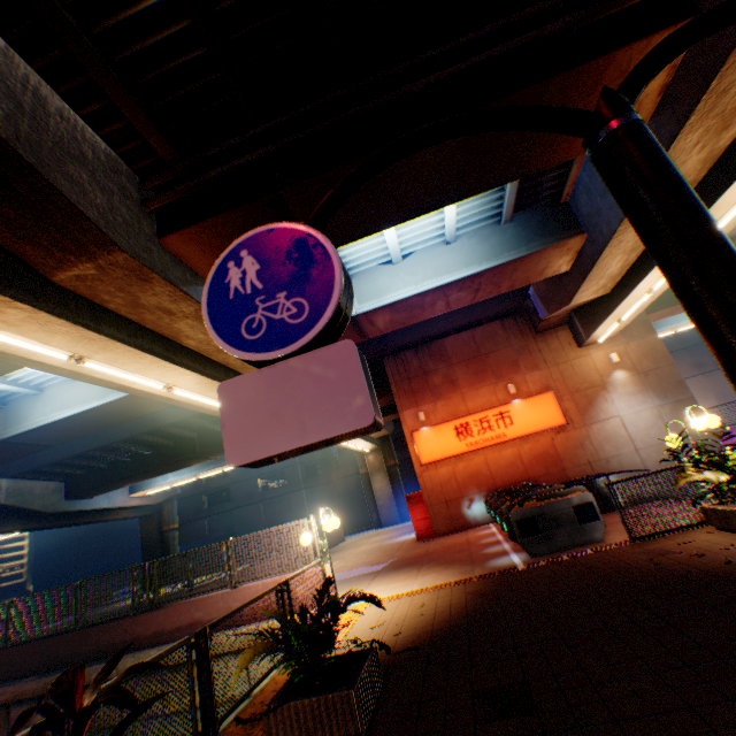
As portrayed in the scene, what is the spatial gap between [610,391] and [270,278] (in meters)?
18.7

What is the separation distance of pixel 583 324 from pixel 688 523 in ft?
33.7

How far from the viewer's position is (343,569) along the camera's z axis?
1430cm

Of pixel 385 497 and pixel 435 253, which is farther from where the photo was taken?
pixel 385 497

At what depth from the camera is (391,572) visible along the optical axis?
11.4 m

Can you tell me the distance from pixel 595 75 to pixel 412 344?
572 inches

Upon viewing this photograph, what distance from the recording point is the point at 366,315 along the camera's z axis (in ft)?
39.1

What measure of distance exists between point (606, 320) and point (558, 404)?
4.25 metres

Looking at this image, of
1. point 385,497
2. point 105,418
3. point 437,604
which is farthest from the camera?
point 385,497

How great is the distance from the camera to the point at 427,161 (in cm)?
689

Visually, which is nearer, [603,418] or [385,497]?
[603,418]

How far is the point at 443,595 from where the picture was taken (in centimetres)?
762

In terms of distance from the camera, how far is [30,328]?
6137 mm

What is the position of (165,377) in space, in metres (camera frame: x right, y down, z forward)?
(-5.01, 0.24, 9.08)

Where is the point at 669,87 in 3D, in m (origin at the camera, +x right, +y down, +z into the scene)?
(5.37, -4.98, 6.54)

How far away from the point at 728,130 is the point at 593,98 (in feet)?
9.35

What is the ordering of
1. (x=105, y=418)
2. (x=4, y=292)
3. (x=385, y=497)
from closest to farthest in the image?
(x=4, y=292) → (x=105, y=418) → (x=385, y=497)

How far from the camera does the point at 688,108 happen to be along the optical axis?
20.8 feet

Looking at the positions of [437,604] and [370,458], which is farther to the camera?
[370,458]

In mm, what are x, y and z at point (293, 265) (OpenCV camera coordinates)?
(-270, -375, 1340)

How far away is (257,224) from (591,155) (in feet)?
22.9

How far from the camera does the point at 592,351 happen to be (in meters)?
17.0

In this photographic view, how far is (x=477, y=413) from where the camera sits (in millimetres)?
17219
